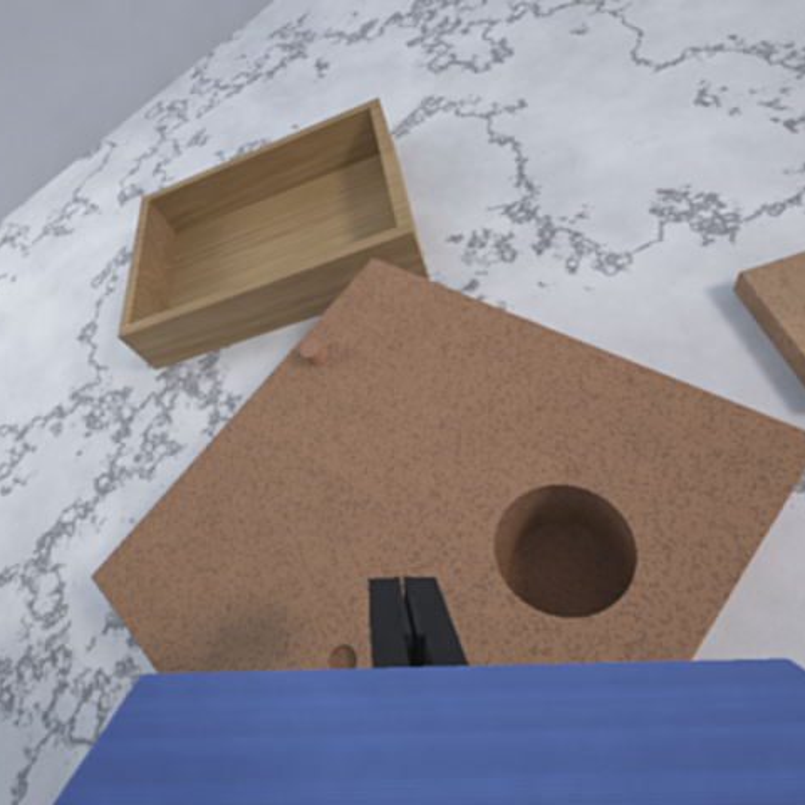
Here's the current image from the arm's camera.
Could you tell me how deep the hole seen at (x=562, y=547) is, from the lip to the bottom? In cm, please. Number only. 4.2
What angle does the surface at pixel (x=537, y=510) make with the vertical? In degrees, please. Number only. 0
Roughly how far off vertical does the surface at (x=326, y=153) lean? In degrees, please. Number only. 0
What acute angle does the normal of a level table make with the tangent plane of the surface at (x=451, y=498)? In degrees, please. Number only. 90
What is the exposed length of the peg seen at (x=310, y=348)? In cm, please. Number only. 0.8
